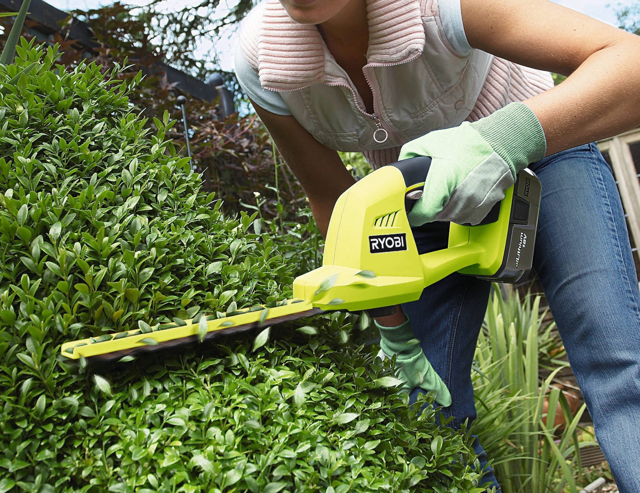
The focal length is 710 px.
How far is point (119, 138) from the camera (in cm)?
91.6
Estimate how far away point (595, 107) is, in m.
0.945
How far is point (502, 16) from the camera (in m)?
0.997
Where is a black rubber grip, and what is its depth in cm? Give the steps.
Position in the image: (420, 175)
Edges: (392, 163), (496, 219)
Span in pixels = sqrt((496 - 392)^2 + (219 - 163)^2) = 118 px
Physical span ≈ 15.6 cm
Distance = focal length * physical span / span in pixels = 710 * 15.6 / 118 = 93.9 cm
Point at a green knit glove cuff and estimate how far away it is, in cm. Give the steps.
Position in the image: (514, 135)
Edges: (490, 114), (541, 159)
Span in pixels = sqrt((541 - 490)^2 + (159 - 114)^2) = 68 px
Physical span ≈ 9.0 cm
Distance = focal length * physical span / span in pixels = 710 * 9.0 / 68 = 94.0 cm
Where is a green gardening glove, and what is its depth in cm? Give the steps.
Position in the image: (474, 164)
Edges: (409, 214), (537, 118)
Span in pixels = sqrt((537 - 409)^2 + (214 - 118)^2) = 160 px
Physical span ≈ 21.5 cm
Distance = focal length * physical span / span in pixels = 710 * 21.5 / 160 = 95.4 cm
